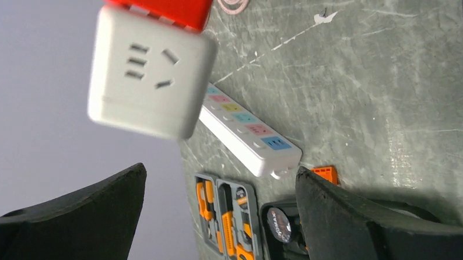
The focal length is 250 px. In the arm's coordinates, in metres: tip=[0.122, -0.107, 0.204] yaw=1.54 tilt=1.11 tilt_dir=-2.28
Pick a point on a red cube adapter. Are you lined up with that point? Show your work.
Red cube adapter: at (187, 11)
Spot straight below the gripper: (392, 130)
Gap right in the picture ≈ -0.001 m
Gap up in the picture ≈ 0.084 m
Picture right, in the arm's axes = (cos(yaw), sin(yaw)) = (cos(1.54), sin(1.54)) = (0.031, 1.000)
Picture up, in the arm's axes = (-sin(yaw), cos(yaw)) = (-1.000, 0.031)
Move = gap right × picture right + gap up × picture up = -0.001 × (0.031, 1.000) + 0.084 × (-1.000, 0.031) = (-0.084, 0.002) m
Goal = tip + move = (0.122, -0.107) + (-0.084, 0.002) = (0.038, -0.105) m
Distance to move = √((-0.084)² + 0.002²) = 0.084 m
Lined up (within 0.02 m)? 0.084 ≥ 0.02, so no
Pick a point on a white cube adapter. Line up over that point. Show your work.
White cube adapter: at (153, 62)
Spot straight below the gripper: (392, 130)
Gap right in the picture ≈ -0.009 m
Gap up in the picture ≈ 0.061 m
Picture right, in the arm's axes = (cos(yaw), sin(yaw)) = (cos(1.54), sin(1.54)) = (0.031, 1.000)
Picture up, in the arm's axes = (-sin(yaw), cos(yaw)) = (-1.000, 0.031)
Move = gap right × picture right + gap up × picture up = -0.009 × (0.031, 1.000) + 0.061 × (-1.000, 0.031) = (-0.061, -0.007) m
Goal = tip + move = (0.122, -0.107) + (-0.061, -0.007) = (0.061, -0.114) m
Distance to move = √((-0.061)² + (-0.007)²) = 0.061 m
Lined up before the move (within 0.02 m)? 0.061 ≥ 0.02, so no
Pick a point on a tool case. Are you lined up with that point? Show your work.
Tool case: at (228, 217)
Spot straight below the gripper: (392, 130)
Gap right in the picture ≈ -0.280 m
Gap up in the picture ≈ -0.250 m
Picture right, in the arm's axes = (cos(yaw), sin(yaw)) = (cos(1.54), sin(1.54)) = (0.031, 1.000)
Picture up, in the arm's axes = (-sin(yaw), cos(yaw)) = (-1.000, 0.031)
Move = gap right × picture right + gap up × picture up = -0.280 × (0.031, 1.000) + (-0.250) × (-1.000, 0.031) = (0.241, -0.288) m
Goal = tip + move = (0.122, -0.107) + (0.241, -0.288) = (0.363, -0.395) m
Distance to move = √(0.241² + (-0.288)²) = 0.376 m
Lined up (within 0.02 m)? 0.376 ≥ 0.02, so no
